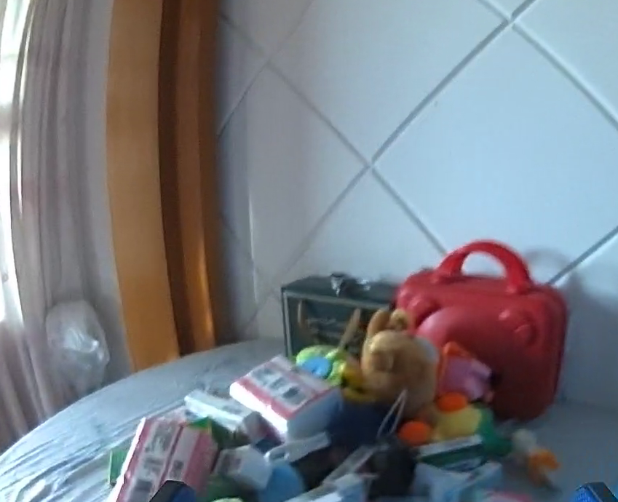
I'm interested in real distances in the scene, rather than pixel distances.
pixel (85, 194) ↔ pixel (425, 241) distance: 1489 mm
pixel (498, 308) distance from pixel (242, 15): 981 mm
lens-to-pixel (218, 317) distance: 1159 mm
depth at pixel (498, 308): 637 mm
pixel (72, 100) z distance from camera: 1666 mm
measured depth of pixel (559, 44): 649 mm
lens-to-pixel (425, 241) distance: 863 mm
